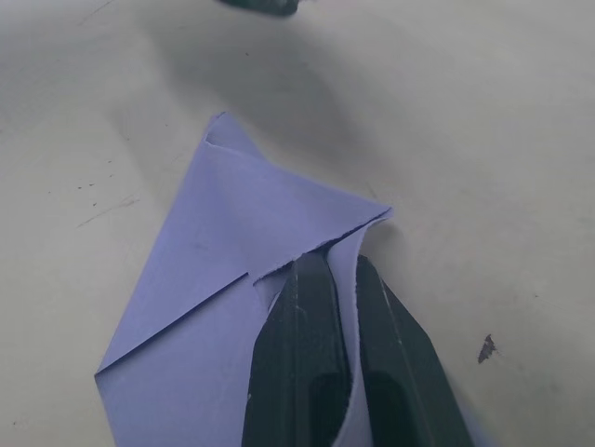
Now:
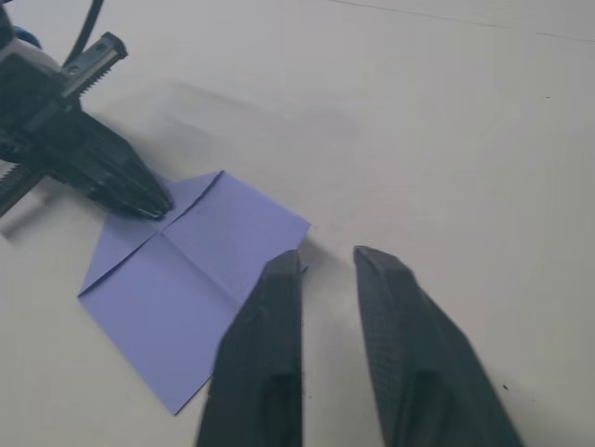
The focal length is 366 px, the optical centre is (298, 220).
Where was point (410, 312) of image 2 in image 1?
on the gripper
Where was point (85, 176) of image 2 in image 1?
moved
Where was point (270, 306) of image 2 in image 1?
on the gripper
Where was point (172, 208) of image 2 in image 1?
moved
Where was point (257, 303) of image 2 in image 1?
on the gripper
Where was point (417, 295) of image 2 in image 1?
on the gripper
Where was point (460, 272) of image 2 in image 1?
out of view
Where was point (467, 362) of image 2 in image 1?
on the gripper
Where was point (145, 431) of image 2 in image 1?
out of view
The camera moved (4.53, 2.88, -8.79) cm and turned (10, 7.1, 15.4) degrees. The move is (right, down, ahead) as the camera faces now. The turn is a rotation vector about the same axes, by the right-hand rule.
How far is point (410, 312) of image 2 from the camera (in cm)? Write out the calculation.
Same point in image 1: it moves with the camera, so can't triangulate
Depth by eye ≈ 6.8 cm
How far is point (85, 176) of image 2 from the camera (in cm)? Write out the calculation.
Same point in image 1: it moved, so can't triangulate
Depth by eye ≈ 16.9 cm
